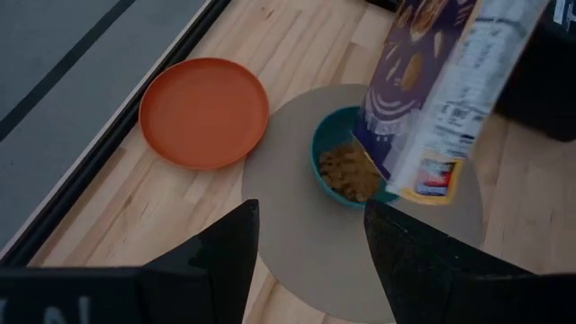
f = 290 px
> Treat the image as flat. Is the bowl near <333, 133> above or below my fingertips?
above
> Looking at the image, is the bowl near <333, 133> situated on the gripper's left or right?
right
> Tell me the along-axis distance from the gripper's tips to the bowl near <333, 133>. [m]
0.336 m
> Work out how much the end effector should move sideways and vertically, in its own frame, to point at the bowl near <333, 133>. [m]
right: 0.054 m, down: 0.051 m
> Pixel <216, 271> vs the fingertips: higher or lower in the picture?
lower
